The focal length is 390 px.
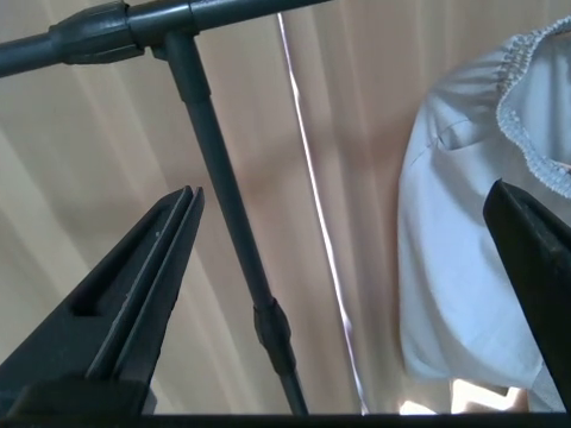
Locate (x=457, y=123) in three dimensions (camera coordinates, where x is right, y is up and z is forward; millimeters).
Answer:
(208, 110, 449)

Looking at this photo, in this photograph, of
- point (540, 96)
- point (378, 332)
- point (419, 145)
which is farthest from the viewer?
point (378, 332)

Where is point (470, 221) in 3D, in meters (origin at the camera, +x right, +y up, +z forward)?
(0.259, -0.011, 0.519)

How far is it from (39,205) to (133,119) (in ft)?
0.560

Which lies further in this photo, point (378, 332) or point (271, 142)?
point (378, 332)

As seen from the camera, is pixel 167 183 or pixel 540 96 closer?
pixel 540 96

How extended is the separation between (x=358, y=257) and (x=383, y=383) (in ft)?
1.327

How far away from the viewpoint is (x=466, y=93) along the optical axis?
16.44 inches

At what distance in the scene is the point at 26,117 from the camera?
45.4 centimetres

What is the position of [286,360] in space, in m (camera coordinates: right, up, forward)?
(0.001, -0.157, 0.411)

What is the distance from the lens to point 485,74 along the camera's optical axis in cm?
38.4

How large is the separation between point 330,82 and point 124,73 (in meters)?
0.239

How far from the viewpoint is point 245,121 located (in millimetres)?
490

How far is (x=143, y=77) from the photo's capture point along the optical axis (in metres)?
0.452

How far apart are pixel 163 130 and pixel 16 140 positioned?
16.4 cm

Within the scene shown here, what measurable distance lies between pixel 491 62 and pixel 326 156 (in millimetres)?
234

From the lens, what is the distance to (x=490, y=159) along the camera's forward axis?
1.368 ft

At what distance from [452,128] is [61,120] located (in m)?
0.462

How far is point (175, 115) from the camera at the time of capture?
1.585 feet

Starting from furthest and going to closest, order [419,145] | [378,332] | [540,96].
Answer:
[378,332] → [419,145] → [540,96]

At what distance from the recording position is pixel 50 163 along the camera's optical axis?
1.588ft

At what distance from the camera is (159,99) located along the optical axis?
0.469 m

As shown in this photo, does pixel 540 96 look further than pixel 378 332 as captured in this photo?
No
